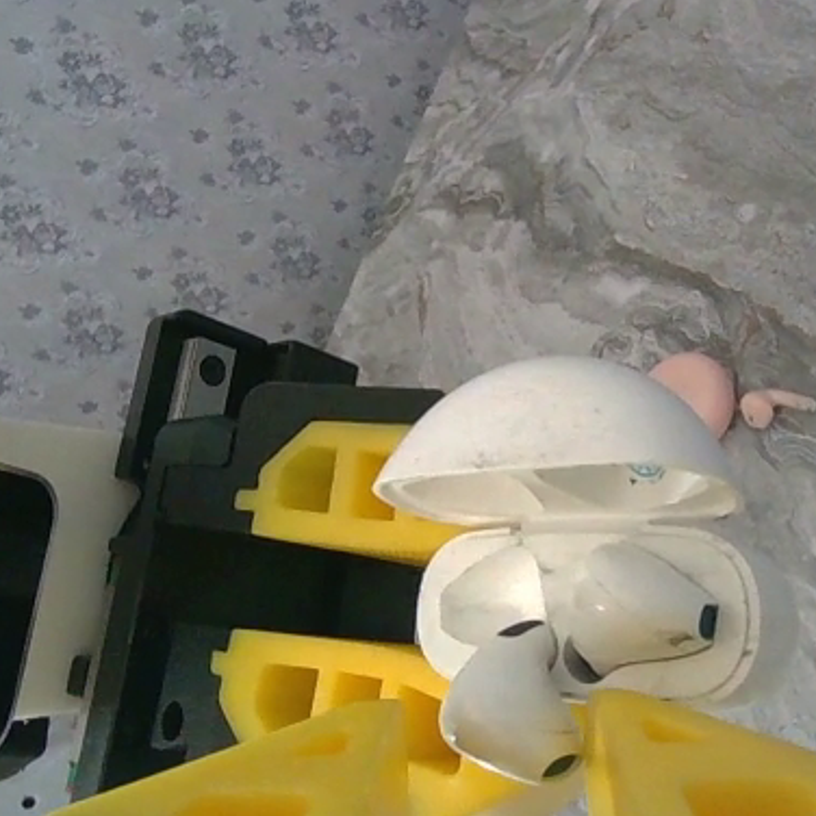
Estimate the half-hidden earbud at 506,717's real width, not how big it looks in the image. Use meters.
0.014 m
